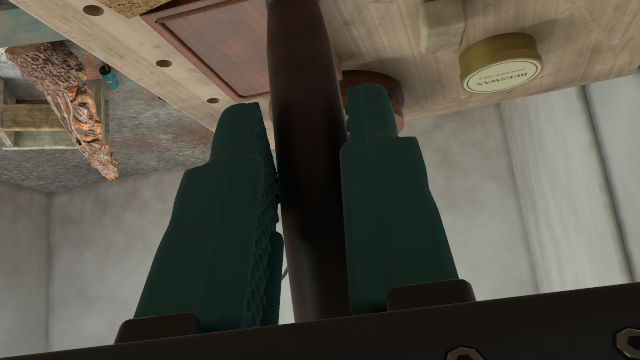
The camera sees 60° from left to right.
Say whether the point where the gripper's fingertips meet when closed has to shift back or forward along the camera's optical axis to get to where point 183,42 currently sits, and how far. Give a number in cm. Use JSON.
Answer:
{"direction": "forward", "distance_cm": 39.3}

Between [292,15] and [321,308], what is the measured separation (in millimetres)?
77

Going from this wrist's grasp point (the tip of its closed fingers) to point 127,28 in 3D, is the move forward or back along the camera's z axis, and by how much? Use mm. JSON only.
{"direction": "forward", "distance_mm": 400}

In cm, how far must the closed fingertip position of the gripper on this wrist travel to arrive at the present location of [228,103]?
62.2

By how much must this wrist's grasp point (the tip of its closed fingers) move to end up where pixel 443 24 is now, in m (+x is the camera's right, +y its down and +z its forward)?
(0.126, -0.144, 0.403)

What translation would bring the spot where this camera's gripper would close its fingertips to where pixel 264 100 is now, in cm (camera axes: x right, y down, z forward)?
(-7.3, -9.7, 60.7)

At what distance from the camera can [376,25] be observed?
1.975 feet

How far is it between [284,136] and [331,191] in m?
0.019

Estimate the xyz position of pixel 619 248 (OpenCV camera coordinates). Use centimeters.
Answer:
(56.9, 13.0, 106.0)

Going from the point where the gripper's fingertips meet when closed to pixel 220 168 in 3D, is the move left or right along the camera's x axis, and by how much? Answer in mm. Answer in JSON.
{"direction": "left", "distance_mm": 19}

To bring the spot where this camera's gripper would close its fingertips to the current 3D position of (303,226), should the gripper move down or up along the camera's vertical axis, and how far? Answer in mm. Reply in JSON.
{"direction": "down", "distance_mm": 23}

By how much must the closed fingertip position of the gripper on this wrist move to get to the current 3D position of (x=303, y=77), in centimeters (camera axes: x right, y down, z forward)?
(-0.2, -1.6, -0.8)

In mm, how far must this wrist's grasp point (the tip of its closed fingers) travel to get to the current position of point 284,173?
13

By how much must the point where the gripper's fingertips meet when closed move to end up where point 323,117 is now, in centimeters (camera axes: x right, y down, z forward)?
(0.3, -0.5, -0.8)

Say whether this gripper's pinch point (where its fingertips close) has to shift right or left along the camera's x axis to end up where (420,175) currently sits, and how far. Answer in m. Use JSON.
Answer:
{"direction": "right", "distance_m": 0.022}

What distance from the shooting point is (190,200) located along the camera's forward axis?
11.2 centimetres

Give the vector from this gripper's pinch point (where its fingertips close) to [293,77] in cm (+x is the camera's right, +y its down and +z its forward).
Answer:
(-0.4, -1.6, -0.7)

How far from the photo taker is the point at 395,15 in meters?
0.587

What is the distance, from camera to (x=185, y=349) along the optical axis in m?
0.068
